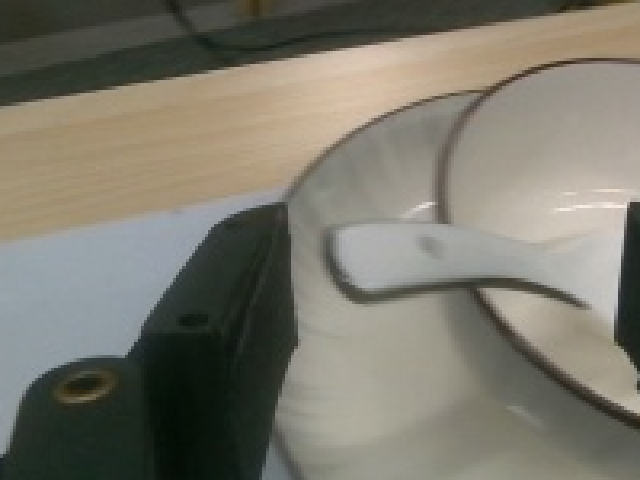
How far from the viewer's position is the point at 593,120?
0.185m

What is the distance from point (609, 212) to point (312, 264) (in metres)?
0.090

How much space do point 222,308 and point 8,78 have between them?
1.425 m

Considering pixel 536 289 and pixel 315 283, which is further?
pixel 315 283

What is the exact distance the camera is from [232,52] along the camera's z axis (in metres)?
1.412

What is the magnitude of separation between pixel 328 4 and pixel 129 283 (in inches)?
55.29

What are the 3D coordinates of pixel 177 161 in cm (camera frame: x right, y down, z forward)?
(-5.9, -3.3, 29.6)

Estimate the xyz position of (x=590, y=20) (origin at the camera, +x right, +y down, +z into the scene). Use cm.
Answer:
(14.8, -12.0, 36.1)

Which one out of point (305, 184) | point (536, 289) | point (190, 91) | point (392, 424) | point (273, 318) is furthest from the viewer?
point (190, 91)

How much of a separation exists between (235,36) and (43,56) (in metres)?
0.371

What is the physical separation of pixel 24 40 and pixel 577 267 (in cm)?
147.6

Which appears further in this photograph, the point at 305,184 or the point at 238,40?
the point at 238,40

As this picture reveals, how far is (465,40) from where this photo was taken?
0.348m

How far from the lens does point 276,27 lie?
146.6 cm

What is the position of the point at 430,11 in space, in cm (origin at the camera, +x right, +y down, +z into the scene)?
(25.0, -51.6, 152.3)

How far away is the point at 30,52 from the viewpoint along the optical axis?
1.391m

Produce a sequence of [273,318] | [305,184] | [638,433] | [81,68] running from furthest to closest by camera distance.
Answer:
[81,68] → [305,184] → [638,433] → [273,318]

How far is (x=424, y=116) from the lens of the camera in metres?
0.236

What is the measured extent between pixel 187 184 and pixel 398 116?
10.0cm

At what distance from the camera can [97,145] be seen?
0.303 m

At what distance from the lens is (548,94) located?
18.3 cm

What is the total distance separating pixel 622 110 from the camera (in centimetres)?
18.5

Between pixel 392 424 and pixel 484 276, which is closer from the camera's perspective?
pixel 484 276
